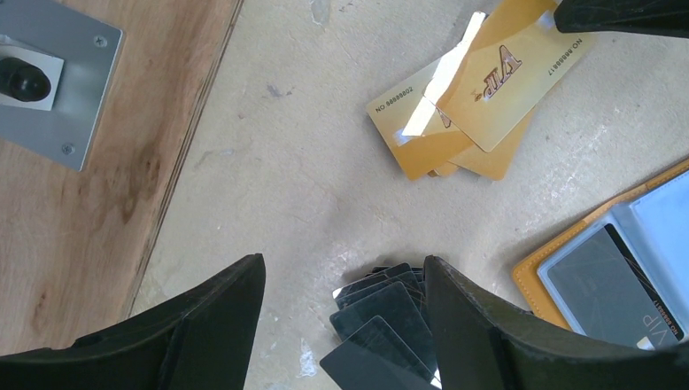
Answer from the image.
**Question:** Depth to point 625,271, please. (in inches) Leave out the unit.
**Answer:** 8.7

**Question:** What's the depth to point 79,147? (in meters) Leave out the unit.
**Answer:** 0.265

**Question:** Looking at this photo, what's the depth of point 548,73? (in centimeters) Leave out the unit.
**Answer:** 21.2

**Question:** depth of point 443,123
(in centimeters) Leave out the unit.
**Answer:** 22.2

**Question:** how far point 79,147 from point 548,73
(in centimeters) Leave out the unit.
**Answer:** 30.4

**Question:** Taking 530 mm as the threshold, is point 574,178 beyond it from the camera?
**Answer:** No.

